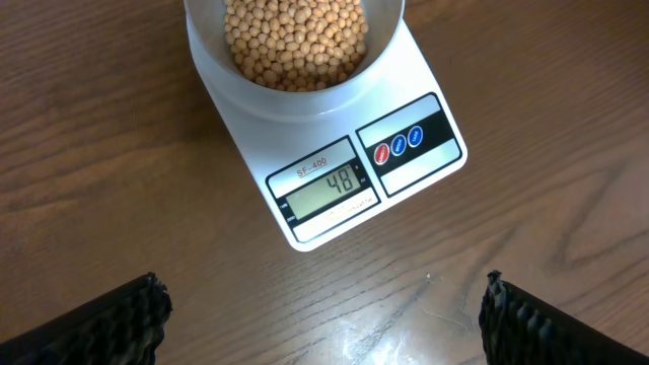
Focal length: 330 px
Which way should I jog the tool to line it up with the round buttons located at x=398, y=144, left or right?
Right
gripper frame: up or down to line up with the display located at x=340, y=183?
Down
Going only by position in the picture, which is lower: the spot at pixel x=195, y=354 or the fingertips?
The spot at pixel x=195, y=354
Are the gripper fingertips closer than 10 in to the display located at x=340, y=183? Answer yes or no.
Yes
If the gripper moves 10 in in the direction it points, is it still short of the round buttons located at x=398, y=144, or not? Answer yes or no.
No
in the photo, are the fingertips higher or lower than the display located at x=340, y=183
Lower
